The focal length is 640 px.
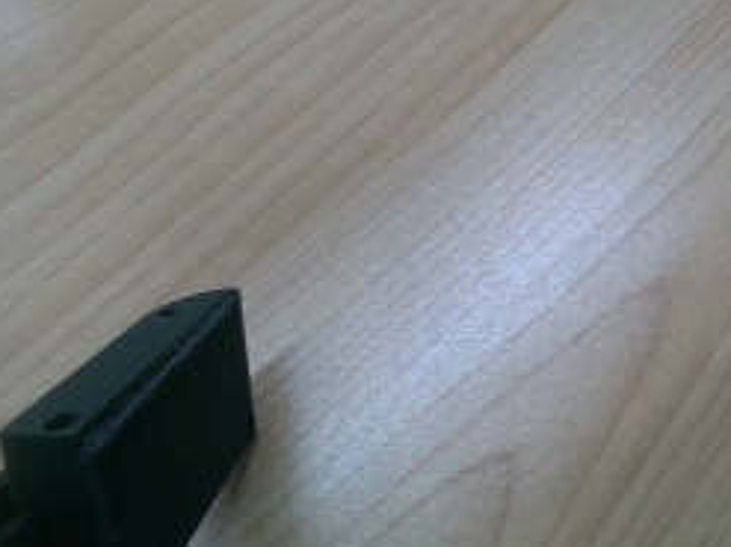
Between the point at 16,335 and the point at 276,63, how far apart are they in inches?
2.82

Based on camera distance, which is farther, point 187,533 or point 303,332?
point 303,332

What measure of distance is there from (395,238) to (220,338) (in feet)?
0.139

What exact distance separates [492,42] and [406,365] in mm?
75

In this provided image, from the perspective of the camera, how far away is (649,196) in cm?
11.3

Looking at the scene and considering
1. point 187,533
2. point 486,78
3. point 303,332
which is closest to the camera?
point 187,533

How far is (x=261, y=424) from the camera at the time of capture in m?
0.103

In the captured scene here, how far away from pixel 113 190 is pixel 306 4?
0.060m

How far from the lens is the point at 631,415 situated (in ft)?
0.310

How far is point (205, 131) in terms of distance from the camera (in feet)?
0.438

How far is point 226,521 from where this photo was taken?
97 millimetres

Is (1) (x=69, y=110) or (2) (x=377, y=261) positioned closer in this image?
(2) (x=377, y=261)

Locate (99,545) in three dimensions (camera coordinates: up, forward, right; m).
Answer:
(-0.025, 0.063, -0.024)

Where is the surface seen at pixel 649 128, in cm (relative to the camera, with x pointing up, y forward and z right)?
(2.9, 12.0, 5.6)

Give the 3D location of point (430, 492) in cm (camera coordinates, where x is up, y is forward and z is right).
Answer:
(-3.2, 9.4, 1.0)

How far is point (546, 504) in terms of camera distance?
90 mm

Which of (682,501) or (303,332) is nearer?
(682,501)

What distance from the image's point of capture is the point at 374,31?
14.2 cm

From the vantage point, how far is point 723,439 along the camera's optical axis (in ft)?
0.297

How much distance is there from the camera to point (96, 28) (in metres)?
0.152

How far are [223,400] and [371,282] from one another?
0.037 metres

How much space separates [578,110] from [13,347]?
0.362 ft

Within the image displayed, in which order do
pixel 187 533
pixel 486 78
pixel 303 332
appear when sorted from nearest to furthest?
pixel 187 533
pixel 303 332
pixel 486 78
